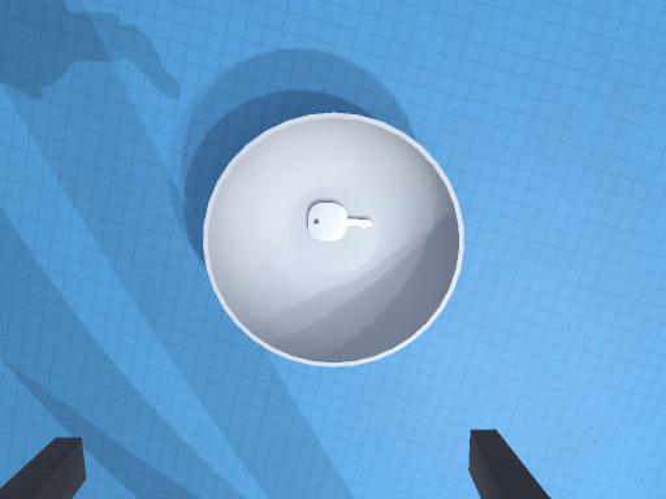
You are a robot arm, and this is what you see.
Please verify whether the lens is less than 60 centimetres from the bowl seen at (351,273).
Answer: yes
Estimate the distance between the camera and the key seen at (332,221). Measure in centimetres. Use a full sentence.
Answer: Seen from the camera, the key seen at (332,221) lies at a depth of 37.2 centimetres.
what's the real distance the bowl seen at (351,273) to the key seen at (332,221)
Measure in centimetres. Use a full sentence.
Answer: The direct distance between the bowl seen at (351,273) and the key seen at (332,221) works out to 4.2 centimetres.
